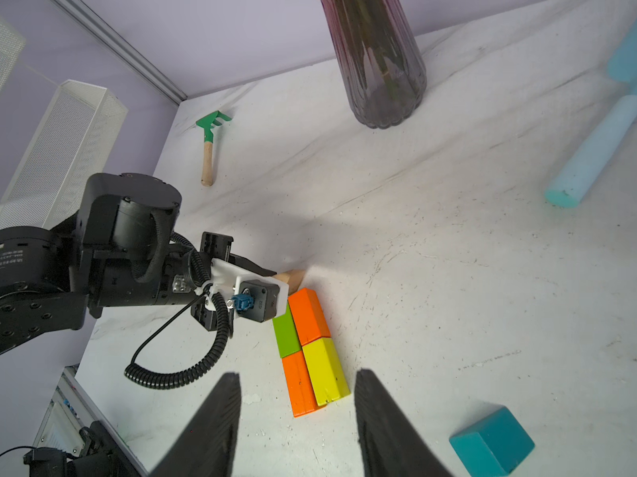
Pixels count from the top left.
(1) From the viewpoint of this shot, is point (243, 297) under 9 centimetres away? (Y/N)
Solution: N
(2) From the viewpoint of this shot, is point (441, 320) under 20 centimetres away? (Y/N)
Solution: N
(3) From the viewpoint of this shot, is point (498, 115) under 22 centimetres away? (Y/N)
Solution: N
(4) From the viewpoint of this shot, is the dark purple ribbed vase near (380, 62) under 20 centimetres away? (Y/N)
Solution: N
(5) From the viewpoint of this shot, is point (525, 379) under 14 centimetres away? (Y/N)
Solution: N
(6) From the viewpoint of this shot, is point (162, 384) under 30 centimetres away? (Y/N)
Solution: Y
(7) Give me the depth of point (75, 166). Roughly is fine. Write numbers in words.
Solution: forty-five centimetres
